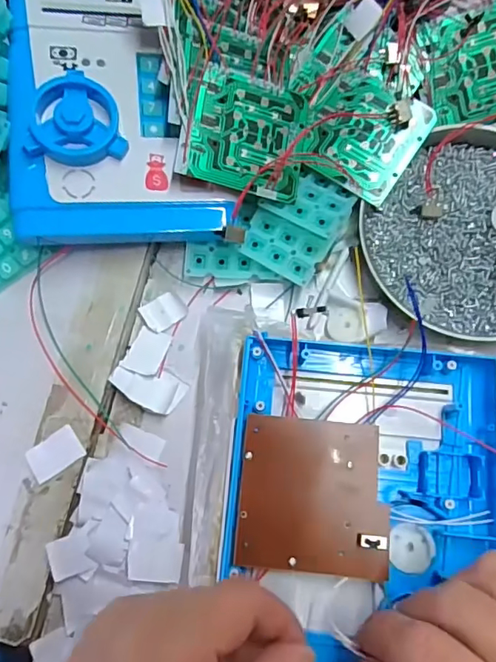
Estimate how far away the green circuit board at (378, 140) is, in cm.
31.3
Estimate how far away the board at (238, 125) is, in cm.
30.1
